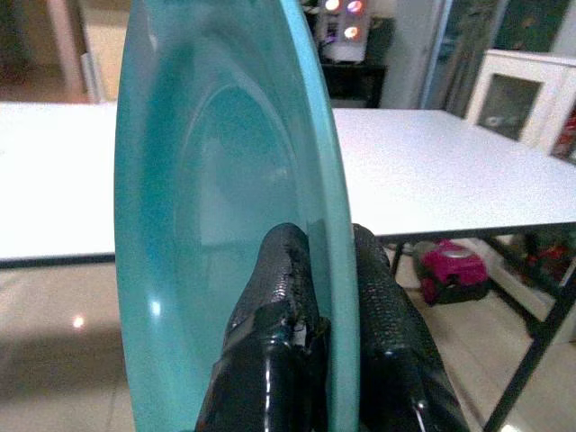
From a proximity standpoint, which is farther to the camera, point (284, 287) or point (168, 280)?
point (168, 280)

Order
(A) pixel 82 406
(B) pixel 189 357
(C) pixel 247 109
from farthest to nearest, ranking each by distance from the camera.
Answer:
(A) pixel 82 406 > (B) pixel 189 357 > (C) pixel 247 109

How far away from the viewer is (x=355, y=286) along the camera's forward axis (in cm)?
6.0

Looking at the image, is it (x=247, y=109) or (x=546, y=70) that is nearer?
(x=247, y=109)

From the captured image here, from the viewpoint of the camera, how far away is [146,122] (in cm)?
16.9

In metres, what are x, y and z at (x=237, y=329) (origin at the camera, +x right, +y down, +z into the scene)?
(-0.009, 0.021, 0.065)

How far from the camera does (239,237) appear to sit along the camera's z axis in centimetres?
13.1

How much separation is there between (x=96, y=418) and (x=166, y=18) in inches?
40.26

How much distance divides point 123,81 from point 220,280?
96mm

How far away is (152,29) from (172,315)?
0.431 feet

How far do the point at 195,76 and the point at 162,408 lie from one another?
5.74 inches

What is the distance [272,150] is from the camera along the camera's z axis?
0.352ft

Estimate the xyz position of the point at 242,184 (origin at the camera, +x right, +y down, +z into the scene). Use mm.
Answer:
(-15, -10, 125)

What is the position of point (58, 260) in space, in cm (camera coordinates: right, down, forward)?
(-23.4, 5.0, 37.0)

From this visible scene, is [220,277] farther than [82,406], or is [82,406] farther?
[82,406]

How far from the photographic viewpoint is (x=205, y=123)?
0.144 meters

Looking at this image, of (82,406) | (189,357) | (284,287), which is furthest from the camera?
(82,406)

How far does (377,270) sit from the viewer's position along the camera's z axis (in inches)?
2.85

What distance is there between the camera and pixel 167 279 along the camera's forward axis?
0.191 m

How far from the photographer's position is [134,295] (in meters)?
0.188

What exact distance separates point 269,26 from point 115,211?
0.151 m

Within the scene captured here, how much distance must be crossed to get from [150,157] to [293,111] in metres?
0.128

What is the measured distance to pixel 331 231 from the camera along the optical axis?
61 mm
